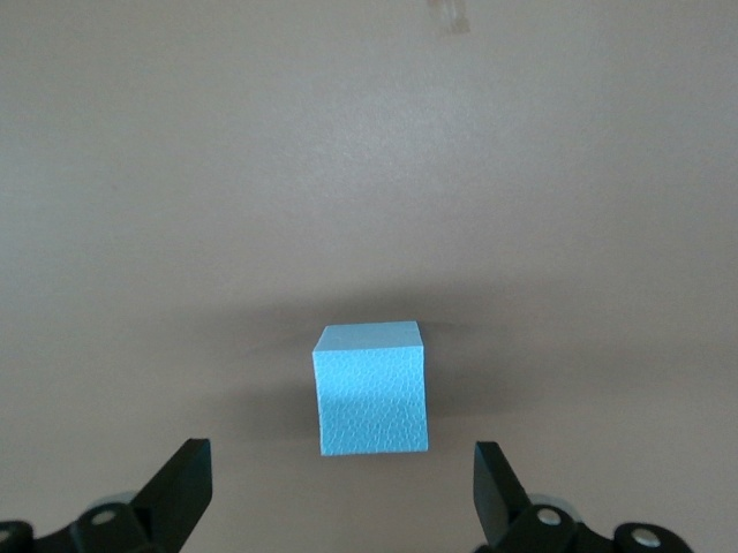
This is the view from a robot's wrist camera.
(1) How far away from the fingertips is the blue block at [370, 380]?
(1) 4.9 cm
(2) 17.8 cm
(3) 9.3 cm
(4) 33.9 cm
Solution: (1) 4.9 cm
